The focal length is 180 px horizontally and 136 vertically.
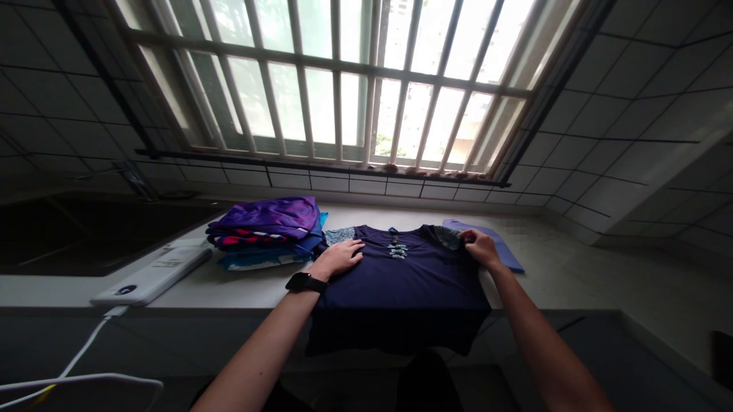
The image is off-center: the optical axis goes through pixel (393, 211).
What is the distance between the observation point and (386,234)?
564 mm

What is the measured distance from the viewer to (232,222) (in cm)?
38.4

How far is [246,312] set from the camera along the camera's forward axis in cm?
34.4

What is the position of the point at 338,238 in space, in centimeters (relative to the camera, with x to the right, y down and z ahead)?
(-15.8, 10.2, 51.3)

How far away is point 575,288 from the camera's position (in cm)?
45.1

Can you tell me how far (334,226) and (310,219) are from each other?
0.128m

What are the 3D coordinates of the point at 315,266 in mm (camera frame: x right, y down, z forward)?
(-160, 148, 368)

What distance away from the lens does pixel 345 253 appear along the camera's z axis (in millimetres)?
418

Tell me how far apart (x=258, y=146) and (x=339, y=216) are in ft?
1.515

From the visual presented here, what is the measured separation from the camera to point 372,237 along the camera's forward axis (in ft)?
1.779

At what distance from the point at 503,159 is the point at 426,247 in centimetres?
54.7

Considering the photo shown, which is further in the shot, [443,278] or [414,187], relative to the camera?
[414,187]

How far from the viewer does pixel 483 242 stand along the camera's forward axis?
42.0 cm

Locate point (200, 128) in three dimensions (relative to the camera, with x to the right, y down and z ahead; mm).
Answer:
(-622, -356, 579)

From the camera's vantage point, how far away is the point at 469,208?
2.681ft

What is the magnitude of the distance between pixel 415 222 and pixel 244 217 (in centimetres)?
48.2

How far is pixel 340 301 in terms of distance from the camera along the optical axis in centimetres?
33.9

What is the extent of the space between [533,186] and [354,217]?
2.548 feet

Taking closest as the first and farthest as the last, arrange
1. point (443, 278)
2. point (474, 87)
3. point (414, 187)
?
point (443, 278), point (474, 87), point (414, 187)

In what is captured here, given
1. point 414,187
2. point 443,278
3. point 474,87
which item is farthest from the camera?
point 414,187

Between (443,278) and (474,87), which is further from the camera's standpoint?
(474,87)

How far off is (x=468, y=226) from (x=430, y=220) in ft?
0.452
